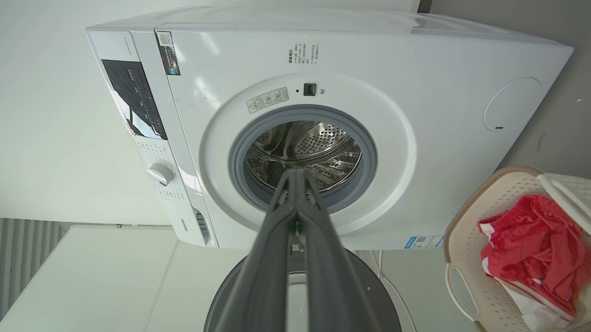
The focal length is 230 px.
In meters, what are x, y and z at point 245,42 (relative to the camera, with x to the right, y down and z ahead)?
(-0.073, -0.187, 0.351)

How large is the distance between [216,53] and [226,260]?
125.8 centimetres

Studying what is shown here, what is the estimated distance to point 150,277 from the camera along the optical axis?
1291 millimetres

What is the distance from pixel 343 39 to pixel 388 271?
1.204m

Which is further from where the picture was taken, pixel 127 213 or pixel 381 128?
pixel 127 213

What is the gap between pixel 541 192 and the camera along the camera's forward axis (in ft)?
1.308

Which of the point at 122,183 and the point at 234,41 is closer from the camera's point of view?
the point at 234,41

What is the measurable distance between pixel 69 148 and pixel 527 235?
1798 mm

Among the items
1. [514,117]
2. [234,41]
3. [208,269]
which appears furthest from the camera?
[208,269]

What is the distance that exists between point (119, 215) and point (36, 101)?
80.2 cm

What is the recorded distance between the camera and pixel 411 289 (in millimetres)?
967

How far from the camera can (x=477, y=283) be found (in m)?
0.477

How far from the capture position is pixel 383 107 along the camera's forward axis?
1.445 feet

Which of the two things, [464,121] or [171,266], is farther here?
[171,266]

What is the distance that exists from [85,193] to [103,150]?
1.416ft

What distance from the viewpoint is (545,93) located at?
0.412 meters

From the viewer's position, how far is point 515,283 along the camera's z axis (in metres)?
0.421

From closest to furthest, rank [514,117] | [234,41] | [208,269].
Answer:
[234,41]
[514,117]
[208,269]

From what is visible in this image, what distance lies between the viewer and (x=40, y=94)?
0.986m

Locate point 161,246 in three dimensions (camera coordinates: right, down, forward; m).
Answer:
(-0.833, 0.522, 1.437)

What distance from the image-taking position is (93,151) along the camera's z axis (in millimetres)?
1182

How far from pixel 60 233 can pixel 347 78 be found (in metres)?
2.285

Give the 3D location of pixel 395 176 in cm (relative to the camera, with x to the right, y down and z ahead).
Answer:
(24.9, 3.0, 55.2)
